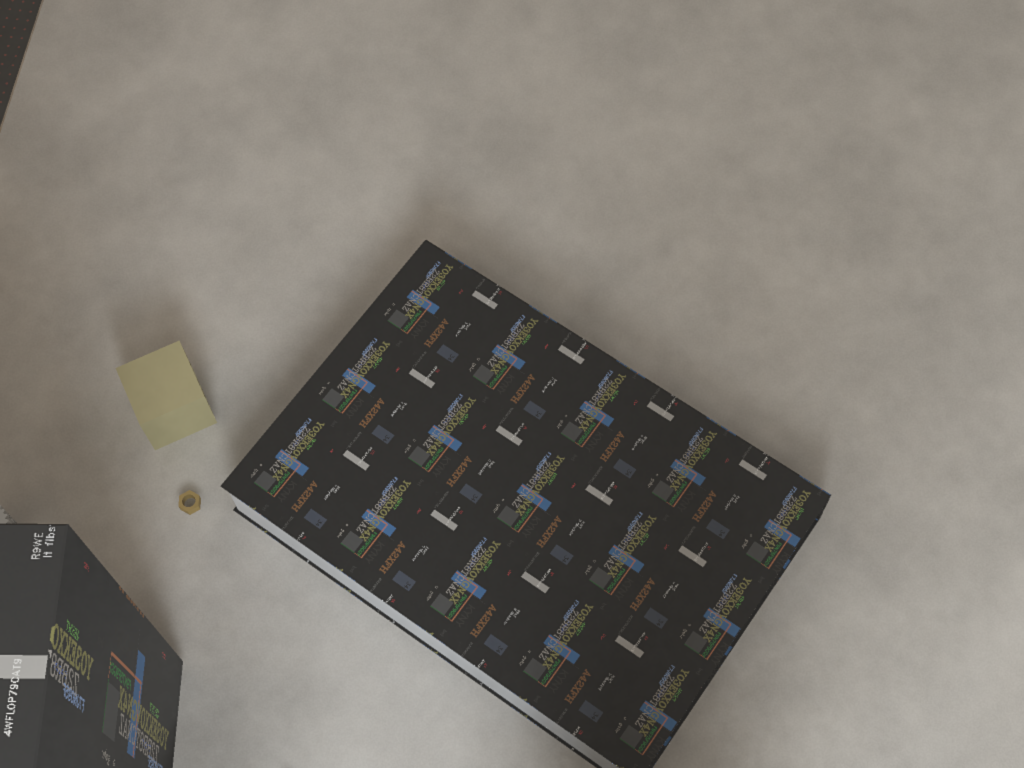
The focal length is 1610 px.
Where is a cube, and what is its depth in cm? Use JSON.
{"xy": [166, 395], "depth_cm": 76.0}
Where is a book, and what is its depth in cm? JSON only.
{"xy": [528, 508], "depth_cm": 73.3}
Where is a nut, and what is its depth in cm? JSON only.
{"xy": [187, 496], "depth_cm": 77.1}
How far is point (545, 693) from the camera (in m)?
0.699
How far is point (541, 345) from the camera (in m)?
0.766
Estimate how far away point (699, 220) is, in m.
0.831
